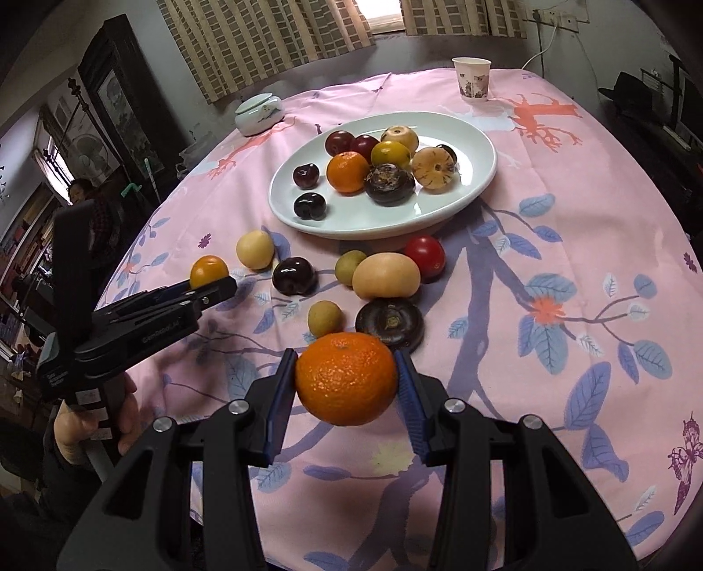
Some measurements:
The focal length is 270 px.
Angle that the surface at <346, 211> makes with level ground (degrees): 1
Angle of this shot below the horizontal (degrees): 51
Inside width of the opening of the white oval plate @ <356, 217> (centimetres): 24
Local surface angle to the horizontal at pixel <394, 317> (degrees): 8
